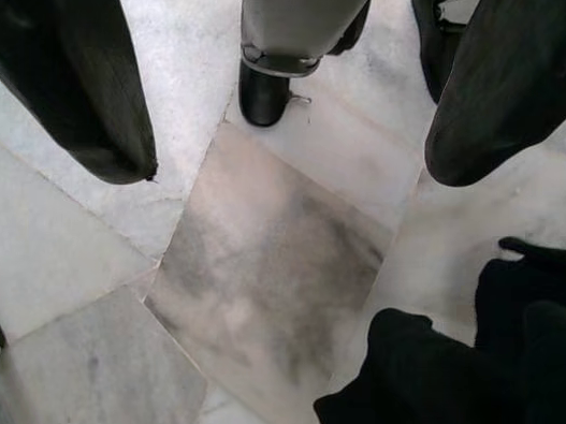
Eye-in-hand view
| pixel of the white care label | White care label not found |
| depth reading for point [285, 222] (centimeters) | 60.3 |
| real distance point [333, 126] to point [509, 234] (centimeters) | 30.9 |
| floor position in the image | [263, 265] |
